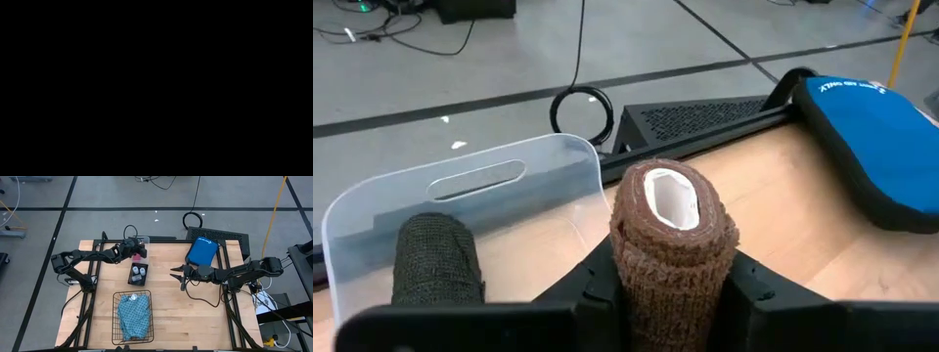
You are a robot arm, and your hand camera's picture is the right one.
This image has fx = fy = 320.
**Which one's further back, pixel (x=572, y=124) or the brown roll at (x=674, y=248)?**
pixel (x=572, y=124)

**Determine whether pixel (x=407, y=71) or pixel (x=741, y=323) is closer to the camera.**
pixel (x=741, y=323)

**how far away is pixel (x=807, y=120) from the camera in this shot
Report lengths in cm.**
40.5 centimeters

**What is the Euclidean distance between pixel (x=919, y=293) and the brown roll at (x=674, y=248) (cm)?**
36.2 centimeters

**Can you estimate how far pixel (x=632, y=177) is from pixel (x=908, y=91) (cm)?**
358.5 centimeters

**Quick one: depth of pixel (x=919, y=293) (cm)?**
29.5 centimeters

